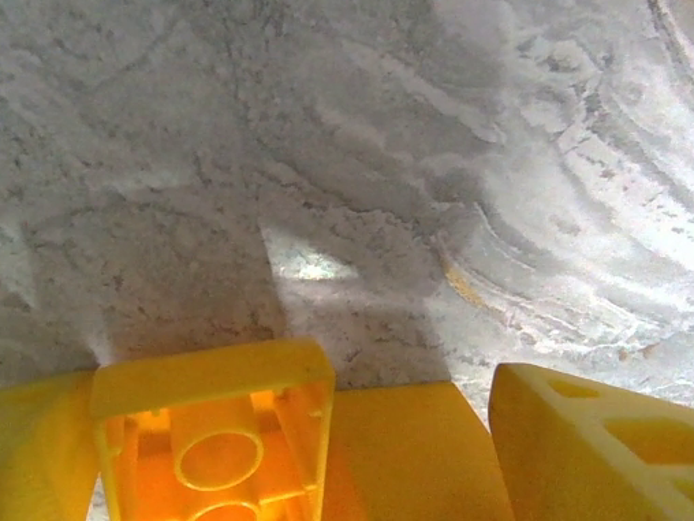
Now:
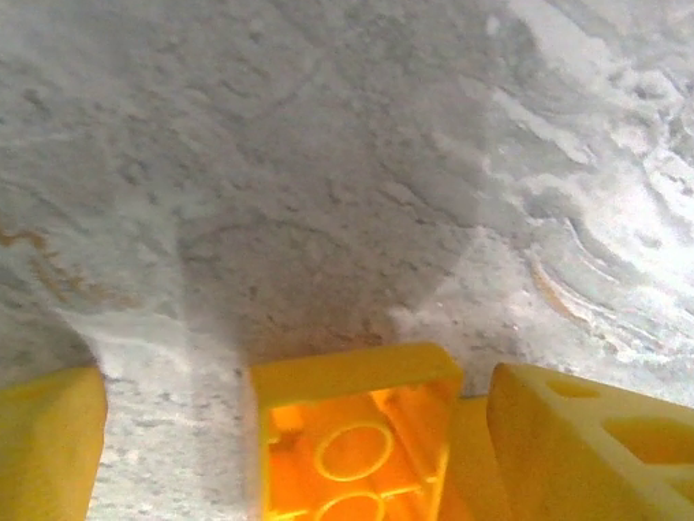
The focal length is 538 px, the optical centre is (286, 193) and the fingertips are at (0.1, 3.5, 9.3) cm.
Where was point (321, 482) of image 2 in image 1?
[185, 492]
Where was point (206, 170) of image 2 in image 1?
[47, 144]
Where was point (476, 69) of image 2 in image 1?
[362, 33]
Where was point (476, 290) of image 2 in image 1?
[377, 279]
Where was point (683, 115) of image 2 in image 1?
[601, 91]
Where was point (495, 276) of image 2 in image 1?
[398, 265]
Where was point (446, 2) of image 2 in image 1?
out of view
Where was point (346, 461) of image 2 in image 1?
[214, 469]
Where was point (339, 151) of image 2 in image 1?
[206, 124]
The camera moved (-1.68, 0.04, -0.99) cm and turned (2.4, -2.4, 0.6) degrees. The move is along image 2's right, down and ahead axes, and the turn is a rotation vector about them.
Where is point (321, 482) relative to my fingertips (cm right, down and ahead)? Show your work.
In image 1: (185, 492)
Lens distortion: small
Corrected for the turn = (185, 492) rotated by (-2.4, 2.4, -0.6) degrees = (209, 521)
Disparity in x = 209 - 321 = -112 px
Pixels from centre = 209 - 286 = -77 px
Depth = (focal length · move right - pixels from centre · move ahead) / disparity = (538 · (-1.68) - (-77) · (-0.99)) / (-112) = (-903.84 - 76.23) / (-112) = -980.07 / (-112) = 8.8 cm
Right of the camera = (x - centre x) · depth / focal length = (321 - 286) · 8.8 / 538 = 0.6 cm
Down from the camera = (y - centre y) · depth / focal length = (482 - 193) · 8.8 / 538 = 4.7 cm
Offset = (right, down, depth) - fingertips = (0.6, 4.7, 8.8) - (0.1, 3.5, 9.3) = (0.5, 1.2, -0.5) cm
Between the fingers? yes
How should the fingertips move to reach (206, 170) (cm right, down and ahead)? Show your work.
In image 1: (47, 144)
Lens distortion: small
Corrected for the turn = (47, 144) rotated by (-2.4, 2.4, -0.6) degrees = (74, 170)
Disparity in x = 74 - 206 = -132 px
Pixels from centre = 74 - 286 = -212 px
Depth = (focal length · move right - pixels from centre · move ahead) / disparity = (538 · (-1.68) - (-212) · (-0.99)) / (-132) = (-903.84 - 209.88) / (-132) = -1113.72 / (-132) = 8.4 cm
Right of the camera = (x - centre x) · depth / focal length = (206 - 286) · 8.4 / 538 = -1.2 cm
Down from the camera = (y - centre y) · depth / focal length = (170 - 193) · 8.4 / 538 = -0.4 cm
Offset = (right, down, depth) - fingertips = (-1.2, -0.4, 8.4) - (0.1, 3.5, 9.3) = (-1.3, -3.9, -0.9) cm
Between the fingers? no
